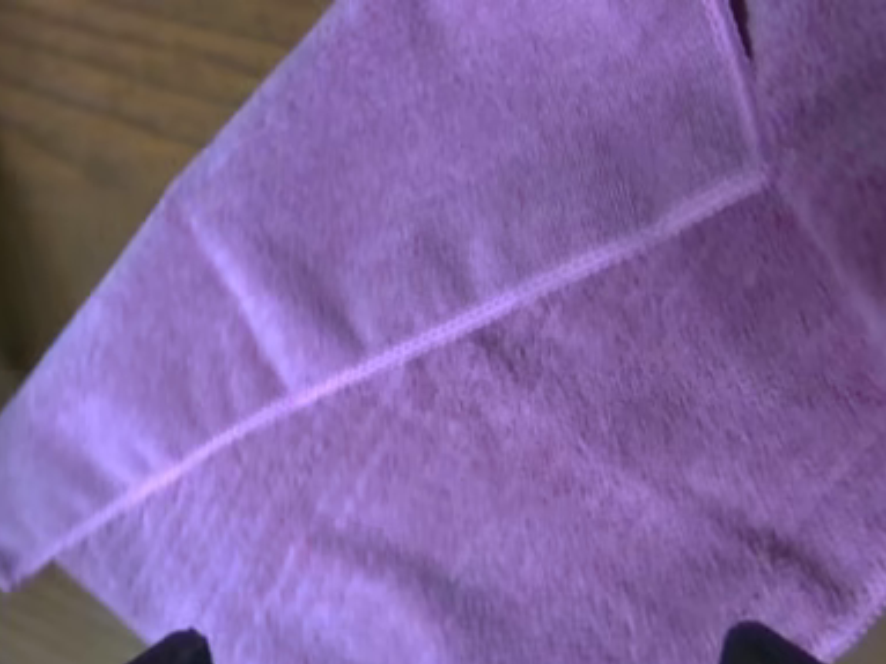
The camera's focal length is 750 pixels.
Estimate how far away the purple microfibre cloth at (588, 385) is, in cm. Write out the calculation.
Actual span ≈ 22.4 cm
Edges: (235, 117), (883, 610)
Span in pixels = √((883 - 235)² + (610 - 117)²) = 814 px
Distance from the camera = focal length · actual span / span in pixels = 750 · 22.4 / 814 = 20.6 cm
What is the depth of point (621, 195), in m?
0.194
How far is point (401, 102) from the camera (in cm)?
21.1
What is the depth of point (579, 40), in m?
0.194
